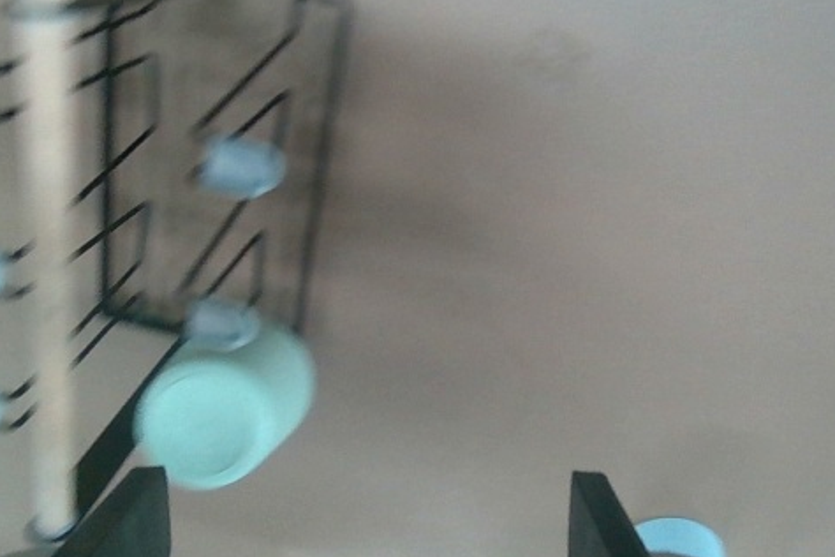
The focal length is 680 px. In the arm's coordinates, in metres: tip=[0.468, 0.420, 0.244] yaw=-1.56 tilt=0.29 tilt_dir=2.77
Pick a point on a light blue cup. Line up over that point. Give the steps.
Light blue cup: pixel (691, 547)
Spot straight below the gripper: (444, 182)
Error right in the image ≈ 0.170 m
Error up in the image ≈ -0.254 m
Image right, in the arm's axes = (cos(yaw), sin(yaw)) = (cos(-1.56), sin(-1.56)) = (0.011, -1.000)
Image up, in the arm's axes = (-sin(yaw), cos(yaw)) = (1.000, 0.011)
Move = error right * image right + error up * image up = 0.170 * (0.011, -1.000) + (-0.254) * (1.000, 0.011) = (-0.252, -0.173) m
New position = tip + move = (0.468, 0.420) + (-0.252, -0.173) = (0.216, 0.247) m
Distance to move = sqrt((-0.252)^2 + (-0.173)^2) = 0.306 m
Lined up before the move (within 0.02 m)? 0.306 >= 0.02, so no
